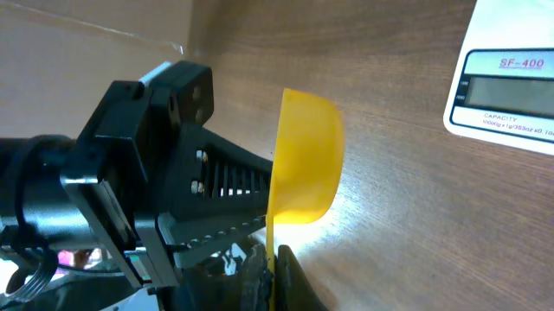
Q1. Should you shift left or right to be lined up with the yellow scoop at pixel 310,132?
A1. Right.

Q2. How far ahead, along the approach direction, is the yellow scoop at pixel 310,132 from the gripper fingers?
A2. Approximately 0.04 metres.

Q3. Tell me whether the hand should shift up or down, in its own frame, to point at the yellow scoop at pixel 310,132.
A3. Up.

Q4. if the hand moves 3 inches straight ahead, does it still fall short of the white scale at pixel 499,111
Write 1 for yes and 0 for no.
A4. 1

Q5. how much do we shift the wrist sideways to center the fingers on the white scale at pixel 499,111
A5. Right by 0.16 metres.

